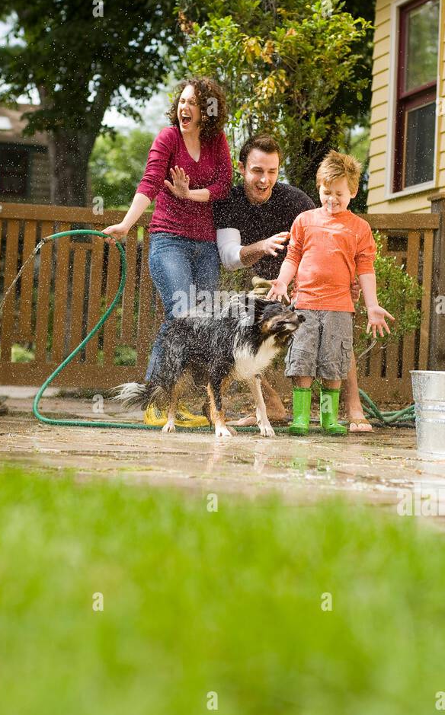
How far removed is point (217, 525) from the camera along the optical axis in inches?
201

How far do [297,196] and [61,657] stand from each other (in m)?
10.1

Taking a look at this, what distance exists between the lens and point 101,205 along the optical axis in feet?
56.0

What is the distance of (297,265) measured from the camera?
41.8 ft

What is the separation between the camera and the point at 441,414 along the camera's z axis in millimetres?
9741

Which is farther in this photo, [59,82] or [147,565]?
[59,82]

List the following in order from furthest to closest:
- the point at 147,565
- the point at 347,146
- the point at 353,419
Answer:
the point at 347,146
the point at 353,419
the point at 147,565

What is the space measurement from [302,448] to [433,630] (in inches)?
261

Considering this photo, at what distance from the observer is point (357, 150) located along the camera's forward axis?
245ft

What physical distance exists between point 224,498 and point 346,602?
2.32 m

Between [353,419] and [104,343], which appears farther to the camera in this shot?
[104,343]

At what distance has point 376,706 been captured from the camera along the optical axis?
9.75 feet

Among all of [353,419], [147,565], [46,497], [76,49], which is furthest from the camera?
[76,49]

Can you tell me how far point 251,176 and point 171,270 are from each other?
0.88m

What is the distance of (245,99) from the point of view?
17.3 metres

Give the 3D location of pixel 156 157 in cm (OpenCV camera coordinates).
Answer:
(-36, -110, 1202)

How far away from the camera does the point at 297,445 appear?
10661 mm

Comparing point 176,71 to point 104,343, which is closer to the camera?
point 104,343

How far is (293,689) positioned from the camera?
122 inches

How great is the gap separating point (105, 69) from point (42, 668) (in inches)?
1319

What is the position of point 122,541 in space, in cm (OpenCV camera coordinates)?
(-21, 39, 466)

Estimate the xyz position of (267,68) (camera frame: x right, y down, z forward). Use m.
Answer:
(0.39, -2.48, 18.86)

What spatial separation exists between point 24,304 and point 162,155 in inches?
205
